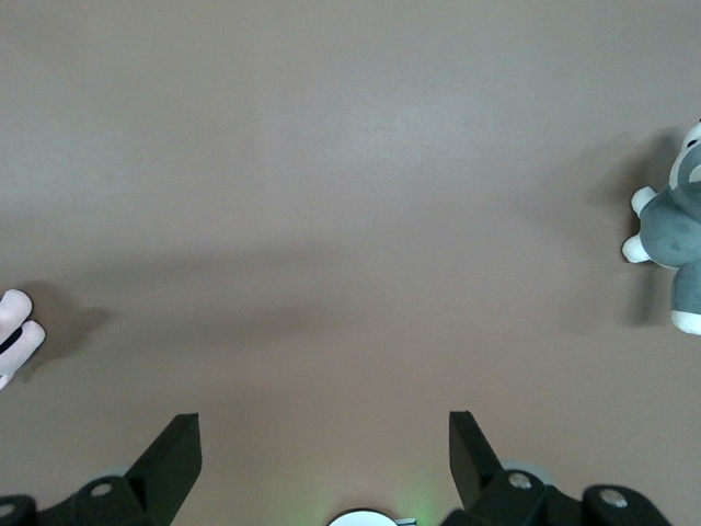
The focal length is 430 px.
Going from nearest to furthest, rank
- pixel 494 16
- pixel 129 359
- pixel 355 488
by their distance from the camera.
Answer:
pixel 494 16 < pixel 129 359 < pixel 355 488

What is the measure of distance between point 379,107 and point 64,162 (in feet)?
1.496

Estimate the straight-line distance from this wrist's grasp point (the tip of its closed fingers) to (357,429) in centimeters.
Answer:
56.6

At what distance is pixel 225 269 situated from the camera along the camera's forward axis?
63.4 centimetres

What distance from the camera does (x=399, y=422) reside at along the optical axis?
68.9 centimetres

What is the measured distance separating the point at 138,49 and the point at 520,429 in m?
0.813

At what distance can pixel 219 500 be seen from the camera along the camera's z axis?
2.325 ft

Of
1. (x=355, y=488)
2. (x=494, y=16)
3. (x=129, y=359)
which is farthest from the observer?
(x=355, y=488)

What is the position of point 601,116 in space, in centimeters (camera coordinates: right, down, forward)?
(35.7, -21.3, 60.3)

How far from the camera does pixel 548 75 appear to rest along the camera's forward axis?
0.591 metres

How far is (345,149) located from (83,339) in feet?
1.621

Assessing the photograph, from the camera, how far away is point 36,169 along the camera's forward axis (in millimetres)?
600

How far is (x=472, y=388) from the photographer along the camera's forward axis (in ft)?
2.234

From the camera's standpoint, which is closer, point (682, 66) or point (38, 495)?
point (682, 66)

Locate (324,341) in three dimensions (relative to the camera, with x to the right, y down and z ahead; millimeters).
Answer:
(-44, 119, 660)

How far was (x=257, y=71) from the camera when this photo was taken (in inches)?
22.94

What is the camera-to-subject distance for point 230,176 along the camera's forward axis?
60.8cm

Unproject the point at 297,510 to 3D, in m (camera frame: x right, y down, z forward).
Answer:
(-0.095, 0.418, 0.716)

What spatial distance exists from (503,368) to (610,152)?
14.25 inches

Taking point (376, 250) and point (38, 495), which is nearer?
point (376, 250)

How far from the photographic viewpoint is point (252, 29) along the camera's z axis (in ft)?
1.877

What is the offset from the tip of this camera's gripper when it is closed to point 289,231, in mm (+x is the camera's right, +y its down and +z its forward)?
(-83, -108, 462)

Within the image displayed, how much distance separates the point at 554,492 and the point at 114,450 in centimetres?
76.9

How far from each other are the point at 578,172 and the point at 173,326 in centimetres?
65.0

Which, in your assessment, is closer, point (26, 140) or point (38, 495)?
point (26, 140)

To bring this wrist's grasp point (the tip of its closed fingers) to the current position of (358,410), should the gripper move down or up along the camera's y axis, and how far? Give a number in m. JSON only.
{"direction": "down", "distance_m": 0.175}

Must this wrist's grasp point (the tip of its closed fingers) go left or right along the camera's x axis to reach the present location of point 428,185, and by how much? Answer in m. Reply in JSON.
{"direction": "right", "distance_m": 0.121}
